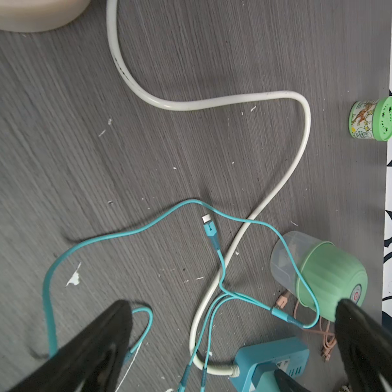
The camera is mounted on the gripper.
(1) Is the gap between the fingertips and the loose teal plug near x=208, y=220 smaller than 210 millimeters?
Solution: Yep.
